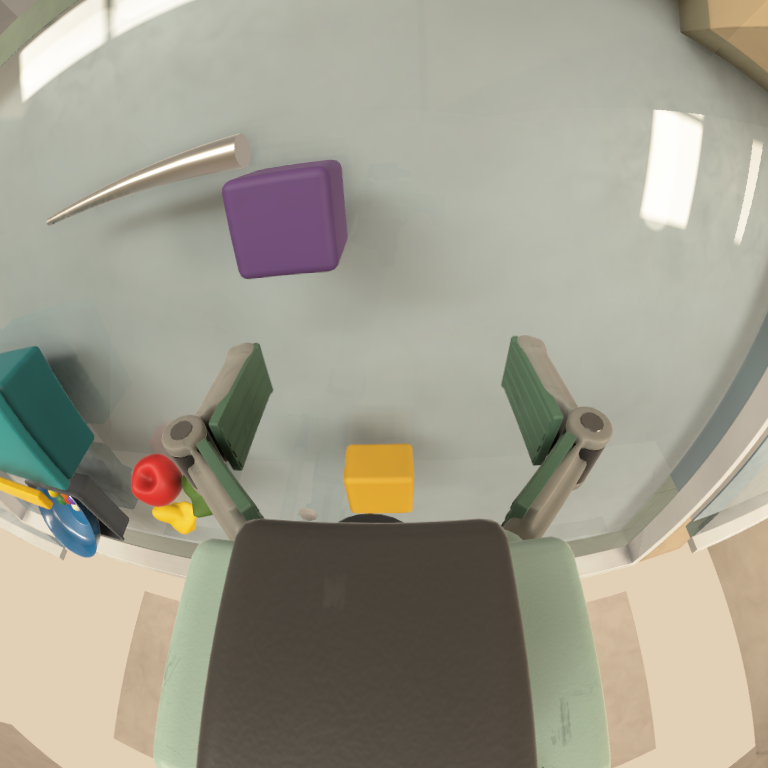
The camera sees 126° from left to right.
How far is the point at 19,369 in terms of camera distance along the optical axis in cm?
23.4

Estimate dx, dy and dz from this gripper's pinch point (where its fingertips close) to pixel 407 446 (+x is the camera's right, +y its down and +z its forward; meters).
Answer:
(0.024, 0.073, 0.221)

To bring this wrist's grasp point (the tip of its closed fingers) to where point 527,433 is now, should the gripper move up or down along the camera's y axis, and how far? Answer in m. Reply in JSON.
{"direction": "down", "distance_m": 0.026}

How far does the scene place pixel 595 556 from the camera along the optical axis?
24.72 inches

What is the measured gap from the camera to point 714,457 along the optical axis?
39.6 cm

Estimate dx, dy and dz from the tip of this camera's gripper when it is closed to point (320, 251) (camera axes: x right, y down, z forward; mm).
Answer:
(-34, -62, 38)

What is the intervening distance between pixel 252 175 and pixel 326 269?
0.220ft

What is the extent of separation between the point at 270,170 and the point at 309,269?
6.4 cm

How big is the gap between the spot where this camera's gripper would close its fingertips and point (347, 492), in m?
0.241

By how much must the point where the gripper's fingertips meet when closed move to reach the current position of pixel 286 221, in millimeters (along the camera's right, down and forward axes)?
(-51, -76, 27)

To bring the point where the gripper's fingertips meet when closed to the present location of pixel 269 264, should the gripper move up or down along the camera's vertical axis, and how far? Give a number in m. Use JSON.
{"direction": "up", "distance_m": 0.057}

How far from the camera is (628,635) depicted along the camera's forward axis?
373.7 cm

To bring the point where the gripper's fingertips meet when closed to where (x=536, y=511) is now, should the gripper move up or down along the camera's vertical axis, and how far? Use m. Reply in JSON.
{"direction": "down", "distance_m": 0.038}

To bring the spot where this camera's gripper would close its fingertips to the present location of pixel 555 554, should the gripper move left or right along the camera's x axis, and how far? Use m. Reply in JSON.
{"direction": "right", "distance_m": 0.029}

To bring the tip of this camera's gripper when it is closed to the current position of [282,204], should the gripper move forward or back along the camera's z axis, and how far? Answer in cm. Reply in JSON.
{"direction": "forward", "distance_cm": 2.1}

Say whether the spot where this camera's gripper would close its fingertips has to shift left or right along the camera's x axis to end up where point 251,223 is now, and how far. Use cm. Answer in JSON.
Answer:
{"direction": "left", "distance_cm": 7.1}

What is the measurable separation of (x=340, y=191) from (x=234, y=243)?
70 mm

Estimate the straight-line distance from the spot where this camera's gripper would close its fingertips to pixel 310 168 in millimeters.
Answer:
105

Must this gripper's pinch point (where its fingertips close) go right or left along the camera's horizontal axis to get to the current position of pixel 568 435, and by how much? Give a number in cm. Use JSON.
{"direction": "right", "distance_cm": 5.1}

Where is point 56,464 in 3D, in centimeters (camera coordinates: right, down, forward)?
(-40.0, 9.8, 28.5)
